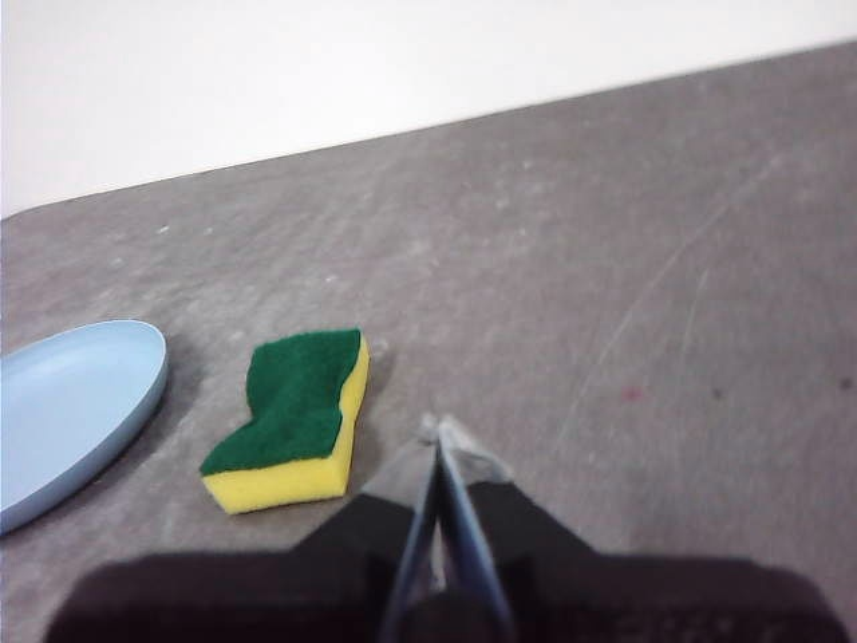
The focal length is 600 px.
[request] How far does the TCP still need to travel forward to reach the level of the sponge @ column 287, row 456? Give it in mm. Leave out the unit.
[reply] 118
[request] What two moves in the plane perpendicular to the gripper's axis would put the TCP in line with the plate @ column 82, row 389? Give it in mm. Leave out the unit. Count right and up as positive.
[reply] (-251, -129)
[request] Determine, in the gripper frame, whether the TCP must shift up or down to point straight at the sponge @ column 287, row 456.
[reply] down
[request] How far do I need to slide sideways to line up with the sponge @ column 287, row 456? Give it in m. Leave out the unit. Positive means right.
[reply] -0.069
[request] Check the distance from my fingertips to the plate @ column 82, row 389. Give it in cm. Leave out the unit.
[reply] 38.9
